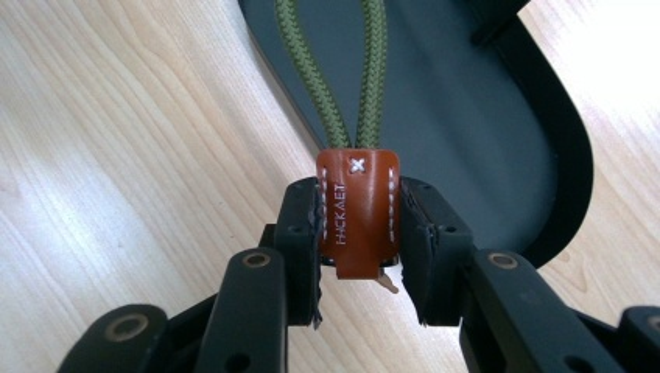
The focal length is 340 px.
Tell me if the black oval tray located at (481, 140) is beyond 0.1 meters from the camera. Yes.
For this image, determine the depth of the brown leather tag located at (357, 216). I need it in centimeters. The brown leather tag located at (357, 216) sits about 8.3 centimeters away.
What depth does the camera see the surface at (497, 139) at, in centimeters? I'd estimate 24.3 centimeters.
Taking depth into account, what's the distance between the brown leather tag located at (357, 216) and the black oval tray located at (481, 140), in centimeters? 19.4 centimeters
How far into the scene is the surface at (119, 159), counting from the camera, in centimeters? Roughly 22.6 centimeters from the viewpoint.
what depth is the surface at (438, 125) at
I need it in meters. Approximately 0.241 meters.
